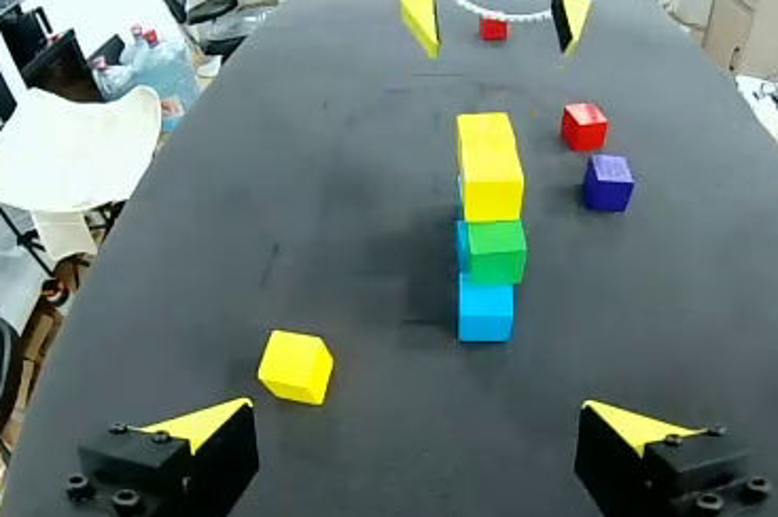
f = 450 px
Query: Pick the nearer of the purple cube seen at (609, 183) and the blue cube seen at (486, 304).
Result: the blue cube
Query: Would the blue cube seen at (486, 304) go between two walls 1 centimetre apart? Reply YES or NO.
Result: NO
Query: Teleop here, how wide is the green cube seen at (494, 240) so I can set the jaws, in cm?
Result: 3.1 centimetres
